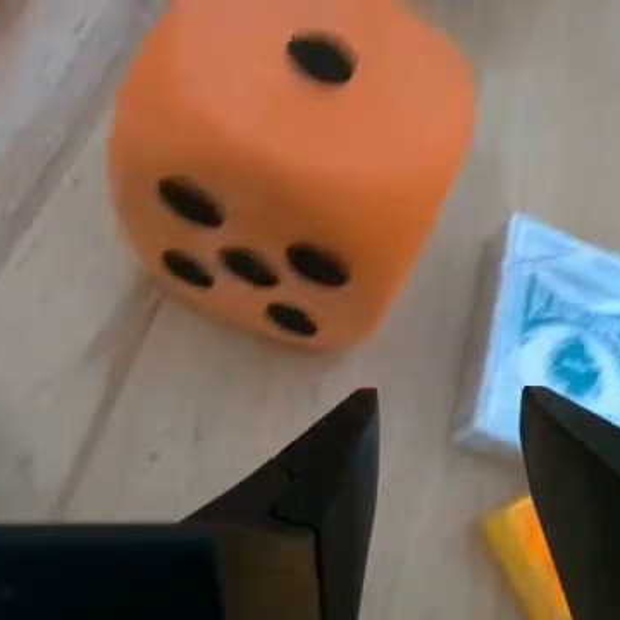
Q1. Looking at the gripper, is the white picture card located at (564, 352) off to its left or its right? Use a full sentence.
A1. With the gripper as reference, the white picture card located at (564, 352) sits to the right.

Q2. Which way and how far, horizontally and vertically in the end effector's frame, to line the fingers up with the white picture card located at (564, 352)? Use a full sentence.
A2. The in-plane displacement from the gripper axis to the white picture card located at (564, 352) amounts to 4.8 cm to the right and 2.5 cm down.

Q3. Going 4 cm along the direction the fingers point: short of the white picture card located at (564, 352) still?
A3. Yes.

